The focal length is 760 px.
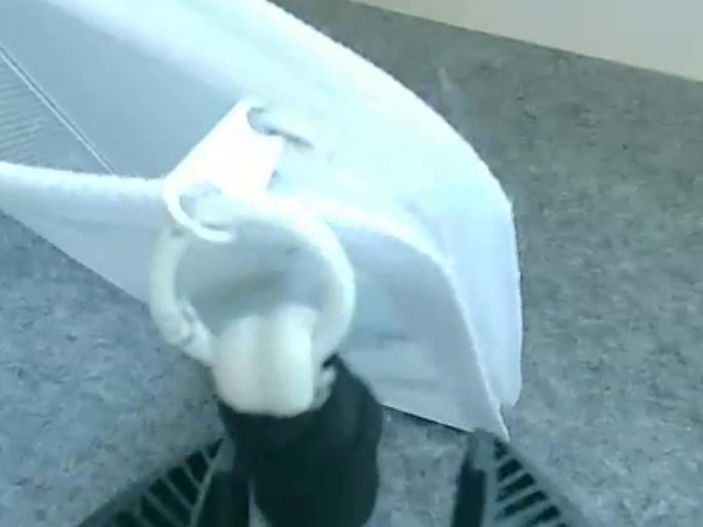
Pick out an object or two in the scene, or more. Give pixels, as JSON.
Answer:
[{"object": "black tag", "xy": [305, 450]}]

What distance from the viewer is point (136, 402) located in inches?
11.36

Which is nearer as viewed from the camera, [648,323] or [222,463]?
[222,463]

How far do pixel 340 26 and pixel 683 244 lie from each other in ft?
0.976

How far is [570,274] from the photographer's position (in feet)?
1.101

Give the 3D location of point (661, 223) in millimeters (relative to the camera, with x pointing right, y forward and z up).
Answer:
(140, 358, 18)

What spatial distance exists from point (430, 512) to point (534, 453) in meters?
0.043

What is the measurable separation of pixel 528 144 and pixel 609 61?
0.342 ft

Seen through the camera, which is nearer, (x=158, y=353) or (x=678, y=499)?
(x=678, y=499)

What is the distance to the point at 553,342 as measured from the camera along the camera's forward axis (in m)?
0.304

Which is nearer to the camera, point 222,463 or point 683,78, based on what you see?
point 222,463

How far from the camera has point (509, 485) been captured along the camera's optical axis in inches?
4.63

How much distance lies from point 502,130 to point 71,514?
0.297 metres

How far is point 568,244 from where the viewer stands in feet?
1.152

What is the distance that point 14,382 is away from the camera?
0.986ft

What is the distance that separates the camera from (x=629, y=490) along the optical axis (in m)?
0.248

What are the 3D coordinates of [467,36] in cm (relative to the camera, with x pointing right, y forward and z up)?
(7.6, 52.0, 15.0)

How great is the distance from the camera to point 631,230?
0.355m
